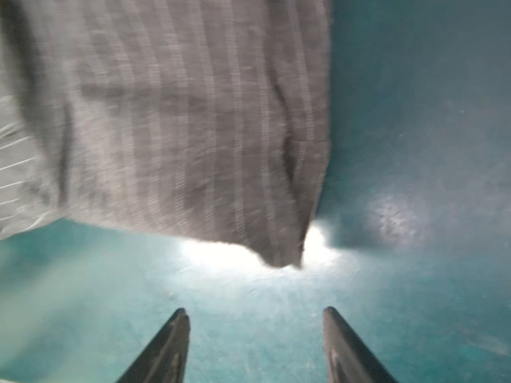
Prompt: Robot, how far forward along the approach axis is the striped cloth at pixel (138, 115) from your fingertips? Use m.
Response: 0.044 metres forward.

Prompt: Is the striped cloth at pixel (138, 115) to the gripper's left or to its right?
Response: The striped cloth at pixel (138, 115)? left.

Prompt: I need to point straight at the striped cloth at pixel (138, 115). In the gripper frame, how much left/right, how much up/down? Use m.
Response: It's 0.047 metres left and 0.072 metres up.

